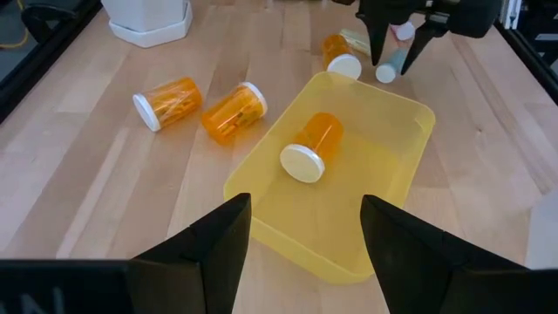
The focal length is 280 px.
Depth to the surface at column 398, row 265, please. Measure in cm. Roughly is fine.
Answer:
8 cm
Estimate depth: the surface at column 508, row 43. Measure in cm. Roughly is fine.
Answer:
48 cm
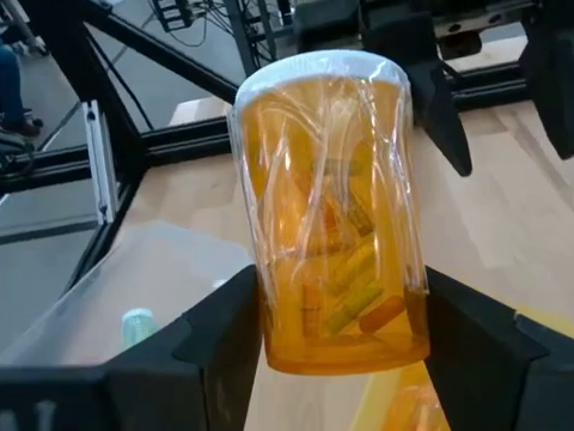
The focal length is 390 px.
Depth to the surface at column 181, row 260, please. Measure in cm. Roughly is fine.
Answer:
39 cm
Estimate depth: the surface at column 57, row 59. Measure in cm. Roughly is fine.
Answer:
45 cm
